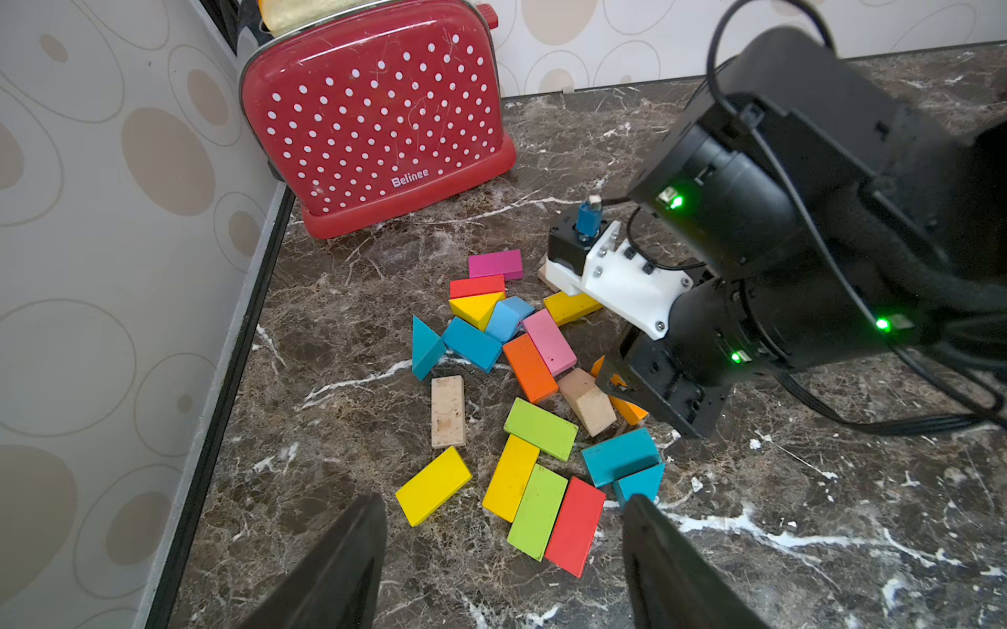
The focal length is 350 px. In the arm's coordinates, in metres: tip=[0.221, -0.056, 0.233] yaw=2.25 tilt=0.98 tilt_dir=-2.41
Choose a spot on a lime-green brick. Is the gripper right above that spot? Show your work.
Lime-green brick: pixel (536, 511)
Where the gripper would land: (520, 518)
Error right in the picture ≈ 0.014 m
Error up in the picture ≈ 0.004 m
Picture right, in the arm's axes = (cos(yaw), sin(yaw)) = (cos(2.25), sin(2.25)) = (-0.628, 0.778)
Picture up, in the arm's axes = (-sin(yaw), cos(yaw)) = (-0.778, -0.628)
Move = error right × picture right + error up × picture up = 0.014 × (-0.628, 0.778) + 0.004 × (-0.778, -0.628) = (-0.012, 0.008) m
Goal = tip + move = (0.221, -0.056) + (-0.012, 0.008) = (0.209, -0.048) m
Distance to move = √((-0.012)² + 0.008²) = 0.014 m
Lined up (within 0.02 m)? 0.014 < 0.02, so yes
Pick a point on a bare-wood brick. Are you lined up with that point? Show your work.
Bare-wood brick: pixel (447, 410)
Where the gripper would land: (520, 518)
Error right in the picture ≈ -0.065 m
Error up in the picture ≈ 0.082 m
Picture right, in the arm's axes = (cos(yaw), sin(yaw)) = (cos(2.25), sin(2.25)) = (-0.628, 0.778)
Picture up, in the arm's axes = (-sin(yaw), cos(yaw)) = (-0.778, -0.628)
Move = error right × picture right + error up × picture up = -0.065 × (-0.628, 0.778) + 0.082 × (-0.778, -0.628) = (-0.023, -0.102) m
Goal = tip + move = (0.221, -0.056) + (-0.023, -0.102) = (0.198, -0.158) m
Distance to move = √((-0.023)² + (-0.102)²) = 0.105 m
Lined up (within 0.02 m)? 0.105 ≥ 0.02, so no
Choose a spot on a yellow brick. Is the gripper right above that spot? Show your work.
Yellow brick: pixel (509, 476)
Where the gripper would land: (520, 518)
Error right in the picture ≈ -0.008 m
Error up in the picture ≈ 0.030 m
Picture right, in the arm's axes = (cos(yaw), sin(yaw)) = (cos(2.25), sin(2.25)) = (-0.628, 0.778)
Picture up, in the arm's axes = (-sin(yaw), cos(yaw)) = (-0.778, -0.628)
Move = error right × picture right + error up × picture up = -0.008 × (-0.628, 0.778) + 0.030 × (-0.778, -0.628) = (-0.018, -0.025) m
Goal = tip + move = (0.221, -0.056) + (-0.018, -0.025) = (0.203, -0.081) m
Distance to move = √((-0.018)² + (-0.025)²) = 0.031 m
Lined up (within 0.02 m)? 0.031 ≥ 0.02, so no
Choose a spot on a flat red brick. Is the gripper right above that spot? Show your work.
Flat red brick: pixel (575, 526)
Where the gripper would land: (520, 518)
Error right in the picture ≈ 0.042 m
Error up in the picture ≈ -0.005 m
Picture right, in the arm's axes = (cos(yaw), sin(yaw)) = (cos(2.25), sin(2.25)) = (-0.628, 0.778)
Picture up, in the arm's axes = (-sin(yaw), cos(yaw)) = (-0.778, -0.628)
Move = error right × picture right + error up × picture up = 0.042 × (-0.628, 0.778) + (-0.005) × (-0.778, -0.628) = (-0.022, 0.036) m
Goal = tip + move = (0.221, -0.056) + (-0.022, 0.036) = (0.199, -0.020) m
Distance to move = √((-0.022)² + 0.036²) = 0.042 m
Lined up (within 0.02 m)? 0.042 ≥ 0.02, so no
